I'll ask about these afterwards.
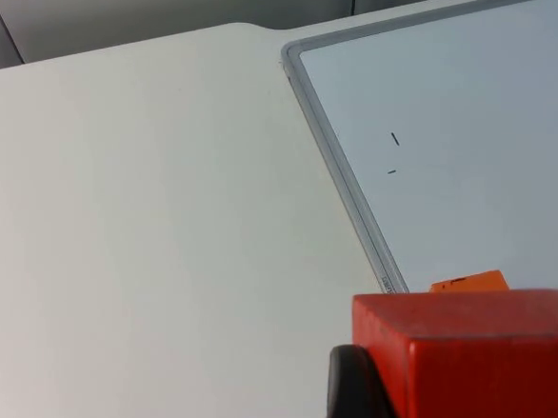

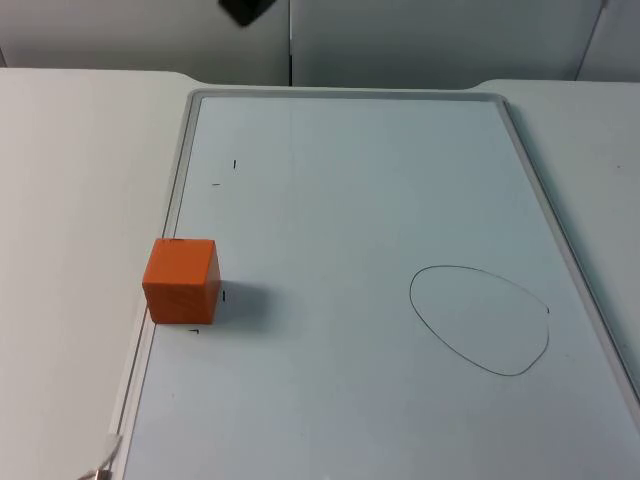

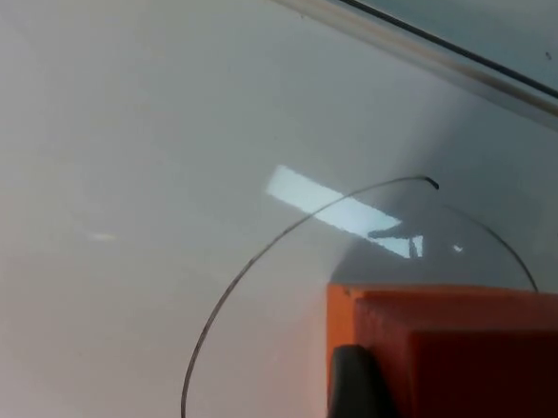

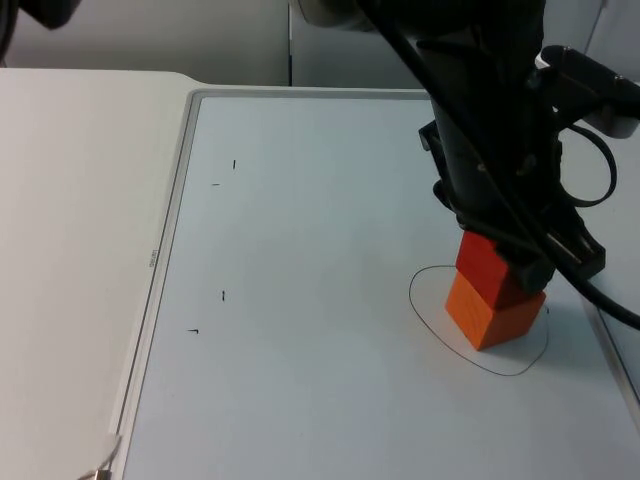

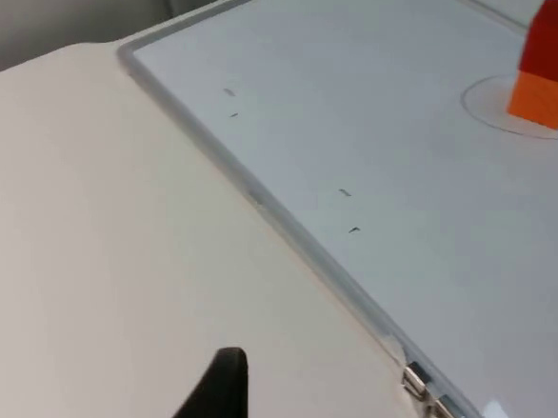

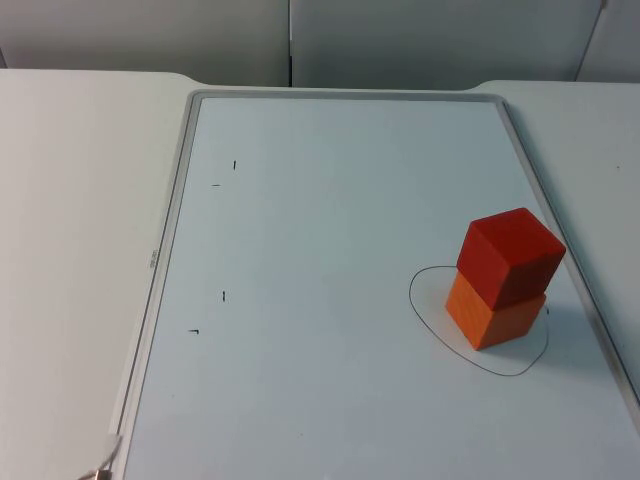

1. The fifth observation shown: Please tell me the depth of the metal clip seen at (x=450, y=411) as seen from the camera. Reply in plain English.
The distance between the lens and the metal clip seen at (x=450, y=411) is 389 millimetres.
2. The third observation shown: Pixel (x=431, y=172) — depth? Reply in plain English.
The estimated depth of pixel (x=431, y=172) from the camera is 195 millimetres.
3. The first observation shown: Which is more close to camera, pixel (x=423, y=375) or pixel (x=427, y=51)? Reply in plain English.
Out of pixel (x=423, y=375) and pixel (x=427, y=51), closest to the camera is pixel (x=423, y=375).
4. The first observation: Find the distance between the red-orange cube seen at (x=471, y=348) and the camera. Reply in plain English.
The distance from the camera to the red-orange cube seen at (x=471, y=348) comes out to 97 millimetres.
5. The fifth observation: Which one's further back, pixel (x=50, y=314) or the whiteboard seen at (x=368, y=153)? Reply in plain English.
Of the two, pixel (x=50, y=314) and the whiteboard seen at (x=368, y=153), the farther is the whiteboard seen at (x=368, y=153).
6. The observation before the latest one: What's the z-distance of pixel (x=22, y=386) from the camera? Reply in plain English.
Looking through the camera, pixel (x=22, y=386) is about 422 millimetres away.
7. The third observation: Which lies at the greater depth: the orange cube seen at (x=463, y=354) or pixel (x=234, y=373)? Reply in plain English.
Between the orange cube seen at (x=463, y=354) and pixel (x=234, y=373), the one lying at greater depth is pixel (x=234, y=373).
